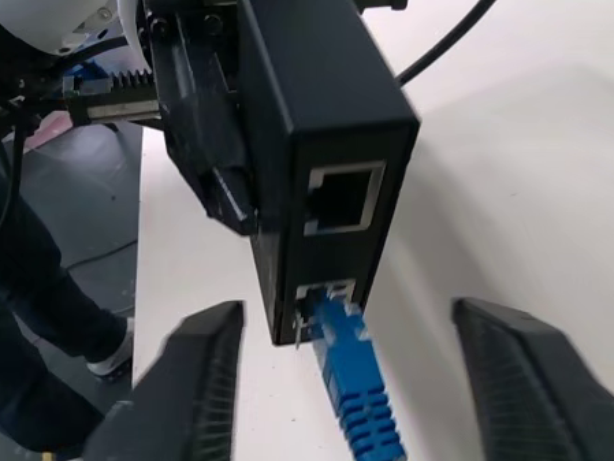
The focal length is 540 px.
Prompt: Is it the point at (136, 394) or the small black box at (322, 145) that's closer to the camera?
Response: point at (136, 394)

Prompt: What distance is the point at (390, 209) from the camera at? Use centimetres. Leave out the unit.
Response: 10.7

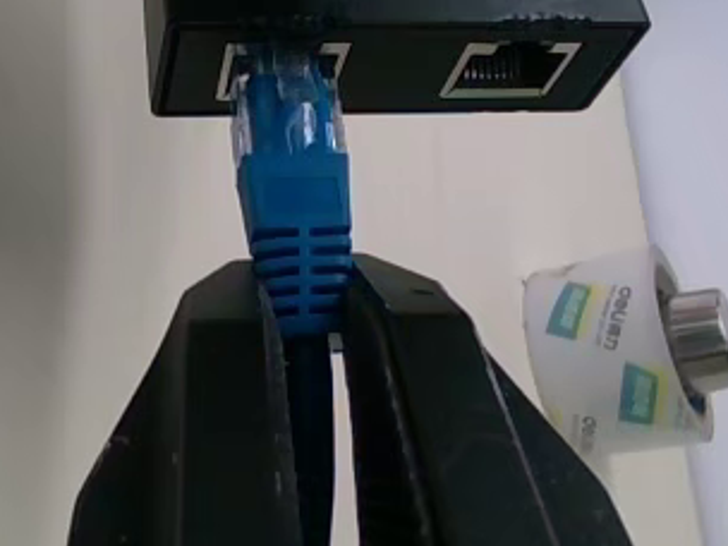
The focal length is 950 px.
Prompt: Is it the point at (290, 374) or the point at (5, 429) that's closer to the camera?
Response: point at (290, 374)

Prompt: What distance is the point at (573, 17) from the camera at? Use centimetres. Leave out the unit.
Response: 12.2

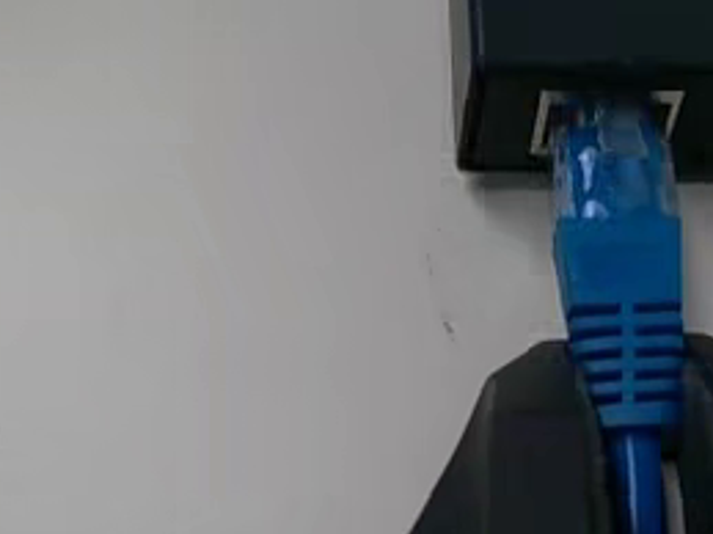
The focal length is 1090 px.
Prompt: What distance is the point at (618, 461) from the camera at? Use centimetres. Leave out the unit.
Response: 8.6

